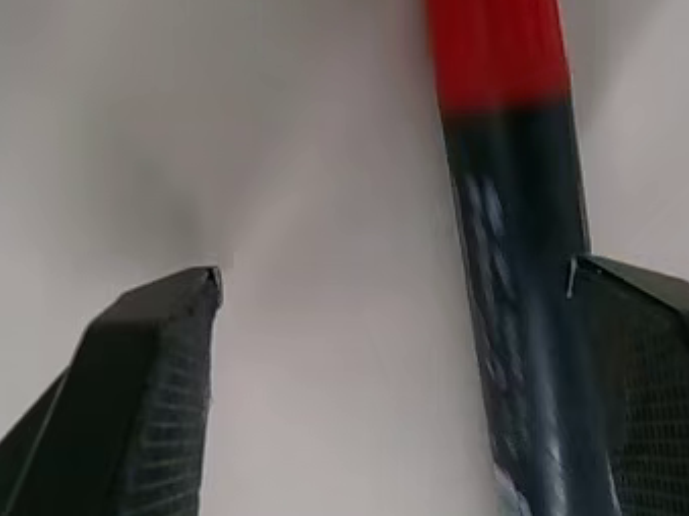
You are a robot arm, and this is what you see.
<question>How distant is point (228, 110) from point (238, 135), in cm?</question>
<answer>roughly 0.4 centimeters</answer>
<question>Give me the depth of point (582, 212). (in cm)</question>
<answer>roughly 10.7 centimeters</answer>
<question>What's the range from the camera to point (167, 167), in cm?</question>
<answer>roughly 10.7 centimeters</answer>
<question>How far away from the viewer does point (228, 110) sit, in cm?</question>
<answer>roughly 10.8 centimeters</answer>
